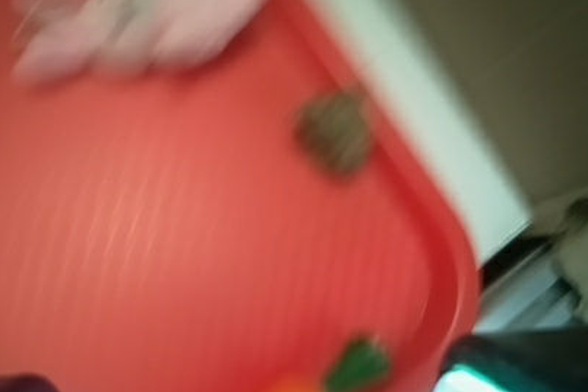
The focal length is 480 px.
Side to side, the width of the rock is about 3 centimetres.
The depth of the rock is 22 centimetres.
